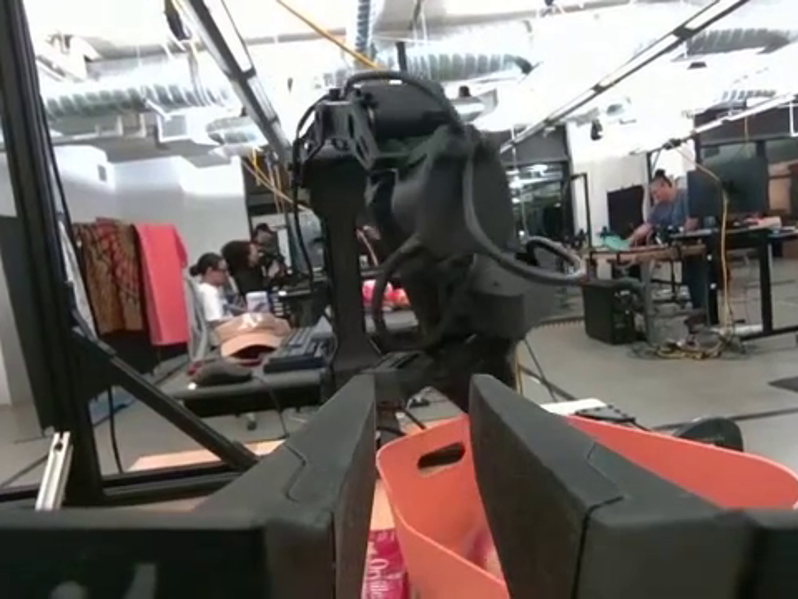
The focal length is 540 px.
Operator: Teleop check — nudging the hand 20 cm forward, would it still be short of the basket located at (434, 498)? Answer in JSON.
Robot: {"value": true}
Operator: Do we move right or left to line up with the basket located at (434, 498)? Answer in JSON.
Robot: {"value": "right"}
